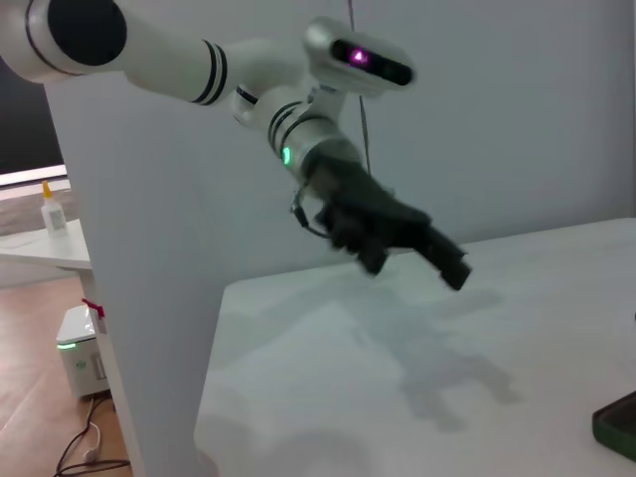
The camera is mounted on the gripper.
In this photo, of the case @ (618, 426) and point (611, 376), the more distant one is point (611, 376).
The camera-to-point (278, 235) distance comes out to 79.3 centimeters.
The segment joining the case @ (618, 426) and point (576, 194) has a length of 56.0 centimeters.
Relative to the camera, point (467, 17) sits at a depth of 76.2 centimeters.
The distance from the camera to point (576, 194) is 88.2 centimeters.
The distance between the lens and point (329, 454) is 41.2 centimeters.
